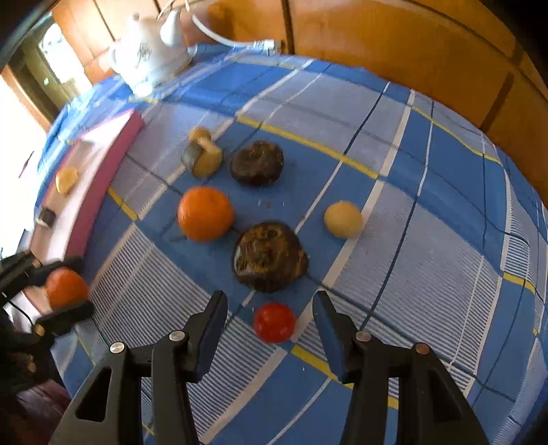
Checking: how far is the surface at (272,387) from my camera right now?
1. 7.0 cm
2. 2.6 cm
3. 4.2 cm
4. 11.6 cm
4

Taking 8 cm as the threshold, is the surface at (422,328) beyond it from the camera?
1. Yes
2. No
1

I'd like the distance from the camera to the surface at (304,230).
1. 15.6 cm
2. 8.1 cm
1

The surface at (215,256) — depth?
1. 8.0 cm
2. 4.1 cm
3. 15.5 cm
3

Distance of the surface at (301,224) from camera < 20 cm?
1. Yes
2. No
1

